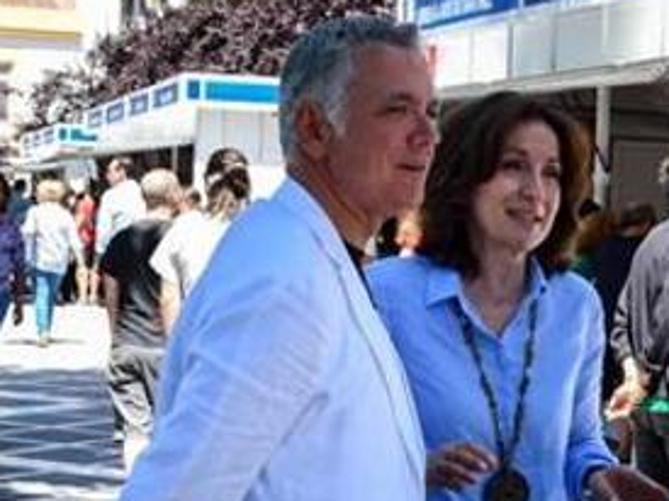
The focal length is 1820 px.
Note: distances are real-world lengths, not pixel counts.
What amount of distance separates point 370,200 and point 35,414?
11.5 m

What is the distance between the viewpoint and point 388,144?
2.57m

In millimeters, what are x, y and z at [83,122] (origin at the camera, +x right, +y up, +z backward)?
(-5530, 2849, -42151)

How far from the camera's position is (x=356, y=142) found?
8.41 feet

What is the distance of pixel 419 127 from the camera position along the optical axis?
8.54ft

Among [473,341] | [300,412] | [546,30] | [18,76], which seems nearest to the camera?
[300,412]

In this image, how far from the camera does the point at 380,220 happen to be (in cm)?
262

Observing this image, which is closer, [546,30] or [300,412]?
[300,412]

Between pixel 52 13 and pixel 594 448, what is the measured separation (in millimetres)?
77281

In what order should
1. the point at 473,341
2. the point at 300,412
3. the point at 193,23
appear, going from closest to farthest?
the point at 300,412
the point at 473,341
the point at 193,23

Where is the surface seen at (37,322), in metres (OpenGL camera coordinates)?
(-3.14, -0.78, -20.19)

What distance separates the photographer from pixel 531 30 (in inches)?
502

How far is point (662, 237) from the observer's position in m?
6.62

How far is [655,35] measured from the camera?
10.5 metres

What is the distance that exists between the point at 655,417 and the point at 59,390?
952 centimetres

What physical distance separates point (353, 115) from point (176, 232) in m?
6.55

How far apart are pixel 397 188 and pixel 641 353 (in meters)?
4.18

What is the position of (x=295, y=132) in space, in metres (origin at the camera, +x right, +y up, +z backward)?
(-0.05, 0.17, -2.60)

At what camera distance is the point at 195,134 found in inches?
948

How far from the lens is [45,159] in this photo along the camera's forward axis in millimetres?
52158

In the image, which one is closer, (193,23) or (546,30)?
(546,30)

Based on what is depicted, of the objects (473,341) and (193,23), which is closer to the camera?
(473,341)

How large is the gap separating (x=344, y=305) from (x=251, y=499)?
28cm
